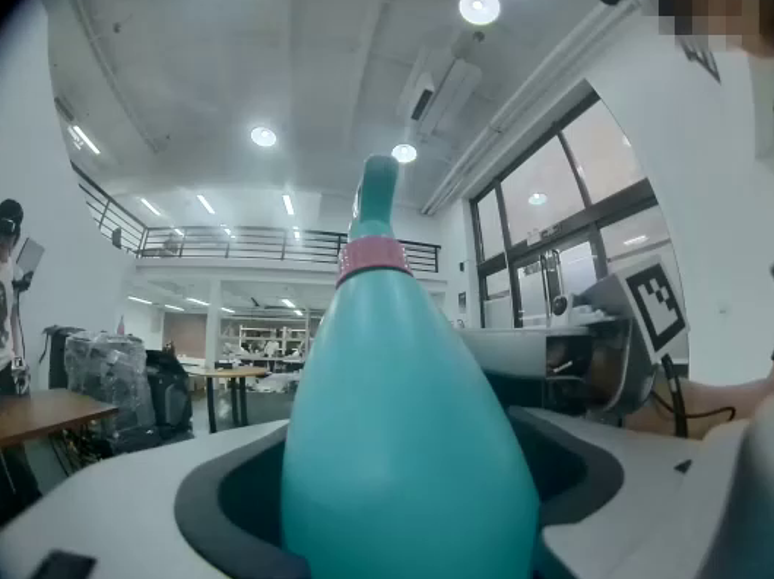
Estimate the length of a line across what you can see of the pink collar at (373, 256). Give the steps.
True size ≈ 2.9 cm
Edge pixels: (340, 261), (404, 252)
Size in the image = √((404 − 340)² + (261 − 252)²) = 65 px
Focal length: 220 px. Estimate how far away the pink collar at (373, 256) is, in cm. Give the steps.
Depth = focal length × true size ÷ size in the image = 220 × 2.9 ÷ 65 = 9.8 cm
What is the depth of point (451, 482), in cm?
4.5
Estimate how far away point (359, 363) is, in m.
0.061
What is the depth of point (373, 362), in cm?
6.1
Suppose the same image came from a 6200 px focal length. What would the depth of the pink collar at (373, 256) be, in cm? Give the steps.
Depth = focal length × true size ÷ size in the image = 6200 × 2.9 ÷ 65 = 276.6 cm
